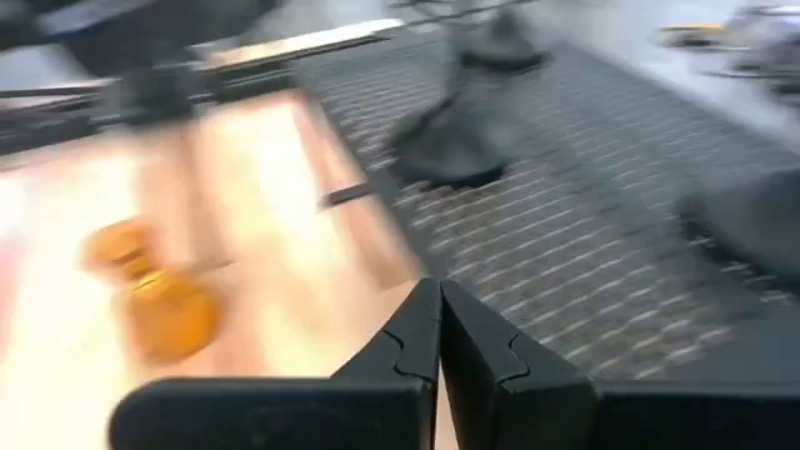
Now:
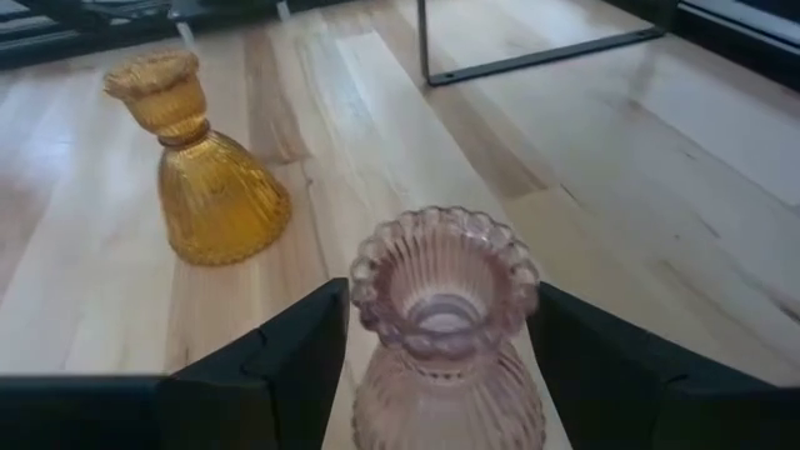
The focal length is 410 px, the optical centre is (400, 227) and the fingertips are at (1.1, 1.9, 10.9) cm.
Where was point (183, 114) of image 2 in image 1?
[139, 253]
